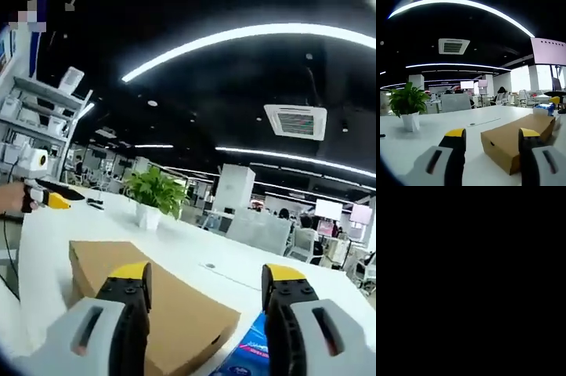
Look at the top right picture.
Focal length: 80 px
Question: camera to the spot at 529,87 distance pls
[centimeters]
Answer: The camera is 412.5 centimeters from the spot at 529,87.

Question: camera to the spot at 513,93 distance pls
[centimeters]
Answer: The camera is 505.2 centimeters from the spot at 513,93.

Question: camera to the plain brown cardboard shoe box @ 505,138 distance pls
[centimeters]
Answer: The camera is 19.3 centimeters from the plain brown cardboard shoe box @ 505,138.

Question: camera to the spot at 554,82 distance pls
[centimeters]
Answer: The camera is 57.0 centimeters from the spot at 554,82.

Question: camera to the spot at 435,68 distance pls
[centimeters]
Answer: The camera is 442.4 centimeters from the spot at 435,68.

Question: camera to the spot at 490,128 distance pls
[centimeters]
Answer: The camera is 47.0 centimeters from the spot at 490,128.

